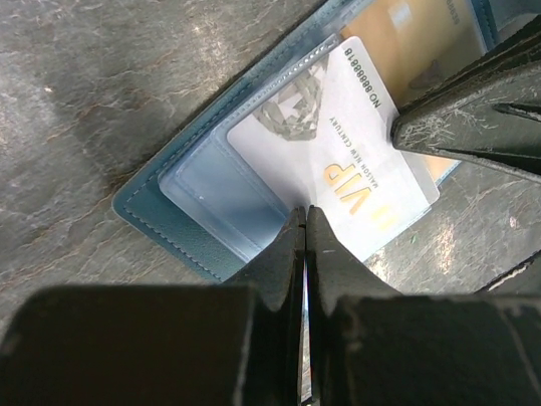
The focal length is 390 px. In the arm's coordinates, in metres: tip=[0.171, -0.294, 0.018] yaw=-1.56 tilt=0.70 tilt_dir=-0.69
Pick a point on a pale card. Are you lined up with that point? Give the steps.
Pale card: at (330, 158)
Going straight down, the gripper lands at: (292, 208)
Gap right in the image: about 0.010 m
Gap up in the image: about 0.023 m
Image right, in the arm's axes = (cos(yaw), sin(yaw)) = (cos(-1.56), sin(-1.56)) = (0.011, -1.000)
Image up, in the arm's axes = (-sin(yaw), cos(yaw)) = (1.000, 0.011)
Move = gap right * image right + gap up * image up = 0.010 * (0.011, -1.000) + 0.023 * (1.000, 0.011) = (0.023, -0.010) m
Goal = tip + move = (0.171, -0.294) + (0.023, -0.010) = (0.194, -0.304) m
Length of the move = sqrt(0.023^2 + (-0.010)^2) = 0.025 m
Lined up (within 0.02 m)? 0.025 >= 0.02, so no
